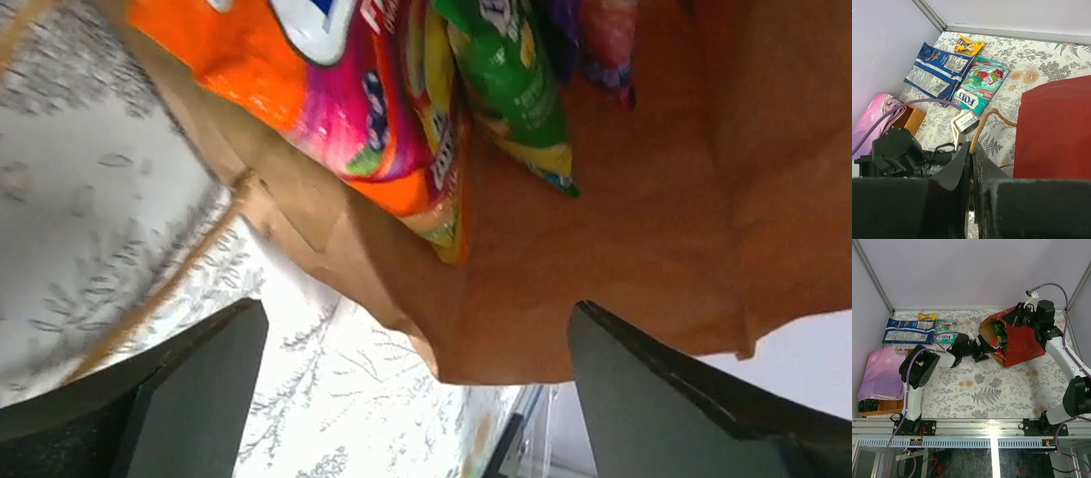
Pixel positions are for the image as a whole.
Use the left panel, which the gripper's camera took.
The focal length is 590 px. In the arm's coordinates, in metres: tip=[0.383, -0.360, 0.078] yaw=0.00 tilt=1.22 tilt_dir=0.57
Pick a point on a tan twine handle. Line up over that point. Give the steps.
Tan twine handle: pixel (168, 281)
Spot straight below the gripper: (211, 269)
Error right in the image ≈ -0.017 m
Error up in the image ≈ 0.004 m
Image right, in the arm's axes = (cos(yaw), sin(yaw)) = (cos(0.00), sin(0.00)) = (1.000, 0.000)
Image up, in the arm's axes = (-sin(yaw), cos(yaw)) = (0.000, 1.000)
Move = error right × image right + error up × image up = -0.017 × (1.000, 0.000) + 0.004 × (0.000, 1.000) = (-0.017, 0.004) m
New position = tip + move = (0.383, -0.360) + (-0.017, 0.004) = (0.366, -0.356) m
Distance to move = √((-0.017)² + 0.004²) = 0.017 m
Lined up to begin with (within 0.02 m)? 0.017 < 0.02, so yes
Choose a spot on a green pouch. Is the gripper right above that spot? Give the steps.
Green pouch: pixel (502, 31)
Spot straight below the gripper: (211, 269)
Error right in the image ≈ 0.070 m
Error up in the image ≈ 0.066 m
Image right, in the arm's axes = (cos(yaw), sin(yaw)) = (cos(0.00), sin(0.00)) = (1.000, 0.000)
Image up, in the arm's axes = (-sin(yaw), cos(yaw)) = (0.000, 1.000)
Move = error right × image right + error up × image up = 0.070 × (1.000, 0.000) + 0.066 × (0.000, 1.000) = (0.070, 0.066) m
New position = tip + move = (0.383, -0.360) + (0.070, 0.066) = (0.453, -0.294) m
Distance to move = √(0.070² + 0.066²) = 0.096 m
Lined up (within 0.02 m)? 0.096 ≥ 0.02, so no
